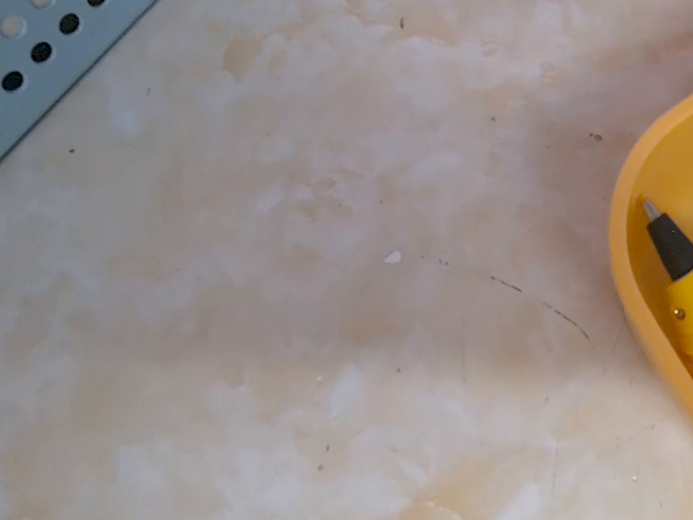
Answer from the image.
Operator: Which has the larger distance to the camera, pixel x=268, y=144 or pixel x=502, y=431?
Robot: Pixel x=268, y=144.
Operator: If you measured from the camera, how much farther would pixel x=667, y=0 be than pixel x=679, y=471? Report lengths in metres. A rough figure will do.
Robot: 0.06 meters.
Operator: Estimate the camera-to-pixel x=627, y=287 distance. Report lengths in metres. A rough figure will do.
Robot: 0.18 meters.
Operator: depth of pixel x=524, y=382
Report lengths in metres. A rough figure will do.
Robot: 0.24 meters.
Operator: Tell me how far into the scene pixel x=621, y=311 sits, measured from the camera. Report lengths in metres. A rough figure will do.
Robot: 0.24 meters.
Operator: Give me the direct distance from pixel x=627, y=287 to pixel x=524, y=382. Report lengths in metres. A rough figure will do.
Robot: 0.08 meters.
